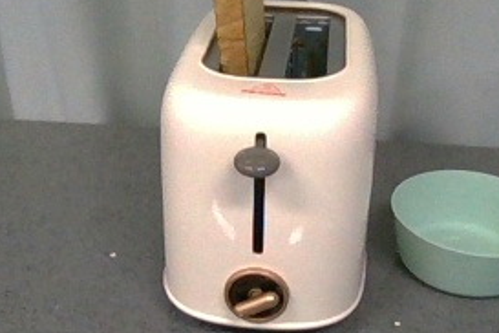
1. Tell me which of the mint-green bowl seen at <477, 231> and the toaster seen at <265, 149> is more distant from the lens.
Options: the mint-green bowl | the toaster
the mint-green bowl
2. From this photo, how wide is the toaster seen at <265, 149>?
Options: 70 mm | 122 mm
122 mm
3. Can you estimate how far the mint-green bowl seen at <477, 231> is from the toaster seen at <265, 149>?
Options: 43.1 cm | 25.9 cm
25.9 cm
